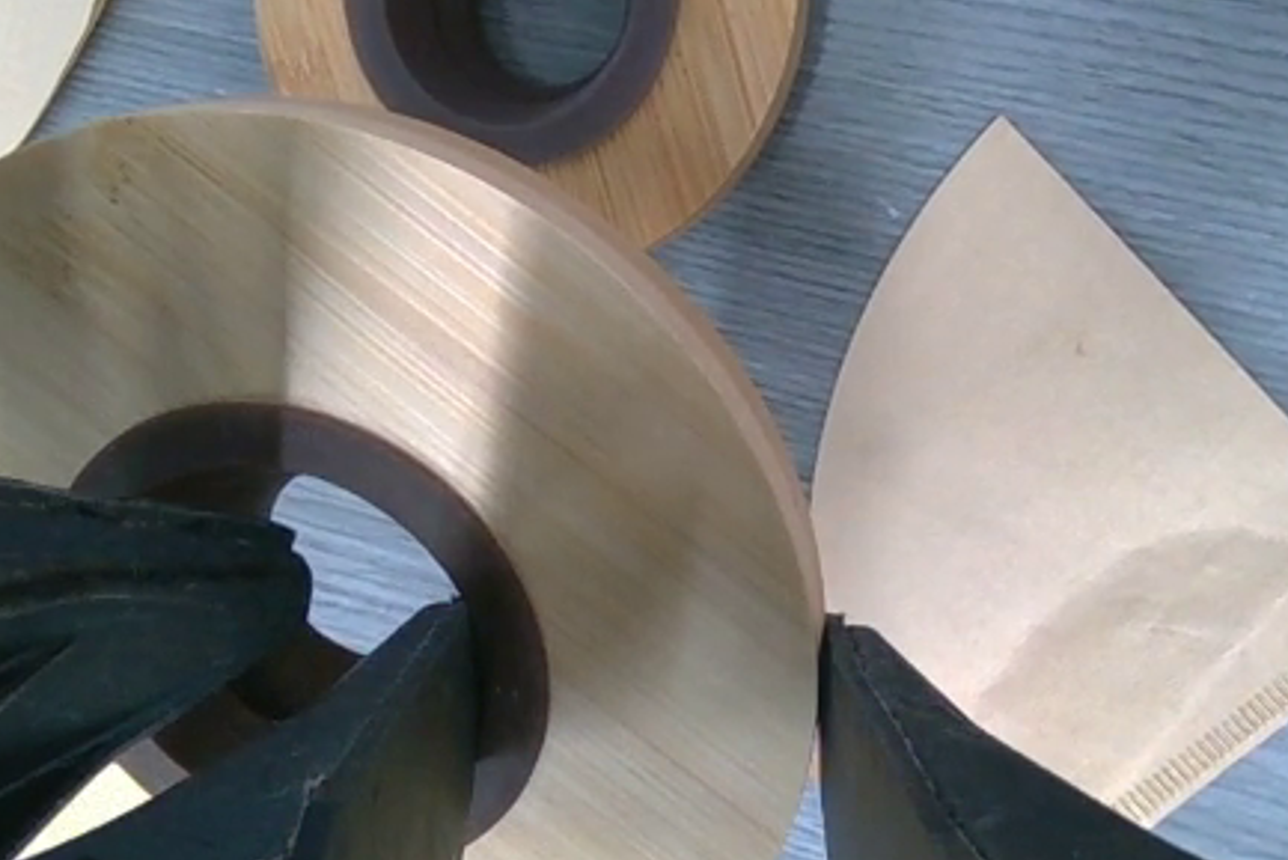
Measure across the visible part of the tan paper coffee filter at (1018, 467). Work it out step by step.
Actual size ~ 10.6 cm
Opposite edges: (870, 310), (1268, 732)
Size in pixels = sqrt((1268 - 870)**2 + (732 - 310)**2) = 580 px
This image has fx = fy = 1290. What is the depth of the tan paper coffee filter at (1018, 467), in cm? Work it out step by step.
Depth = focal length * actual size / size in pixels = 1290 * 10.6 / 580 = 23.6 cm
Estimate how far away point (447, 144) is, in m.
0.127
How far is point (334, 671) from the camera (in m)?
0.172
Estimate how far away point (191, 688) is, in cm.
14.0
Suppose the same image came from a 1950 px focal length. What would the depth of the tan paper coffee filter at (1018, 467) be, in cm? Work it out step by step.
Depth = focal length * actual size / size in pixels = 1950 * 10.6 / 580 = 35.6 cm
